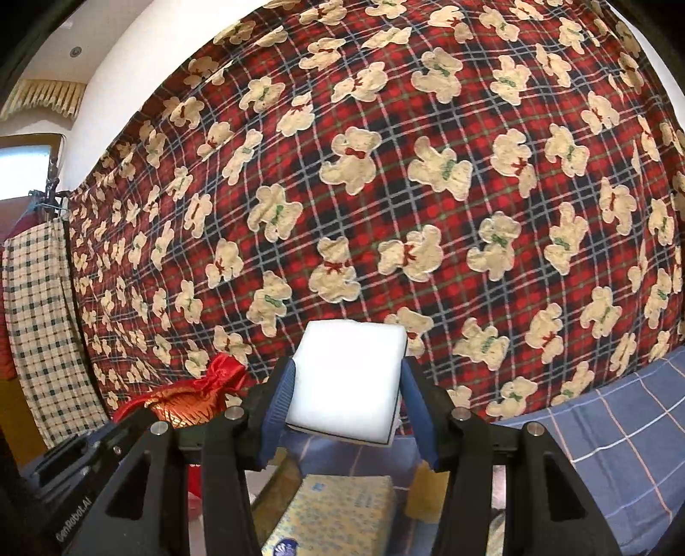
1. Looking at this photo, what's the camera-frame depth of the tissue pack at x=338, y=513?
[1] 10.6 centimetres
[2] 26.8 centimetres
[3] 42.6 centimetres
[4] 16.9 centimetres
[4] 16.9 centimetres
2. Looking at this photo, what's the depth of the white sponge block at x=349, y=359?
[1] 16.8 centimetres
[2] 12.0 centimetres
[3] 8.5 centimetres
[2] 12.0 centimetres
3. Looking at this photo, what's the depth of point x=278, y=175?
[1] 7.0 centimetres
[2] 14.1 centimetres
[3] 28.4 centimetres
[3] 28.4 centimetres
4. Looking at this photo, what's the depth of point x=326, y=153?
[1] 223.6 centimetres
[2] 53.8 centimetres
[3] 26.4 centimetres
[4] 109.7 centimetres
[3] 26.4 centimetres
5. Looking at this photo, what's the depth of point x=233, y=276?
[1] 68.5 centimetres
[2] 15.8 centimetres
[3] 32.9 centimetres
[3] 32.9 centimetres
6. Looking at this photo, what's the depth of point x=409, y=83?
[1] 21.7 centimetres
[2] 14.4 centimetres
[1] 21.7 centimetres
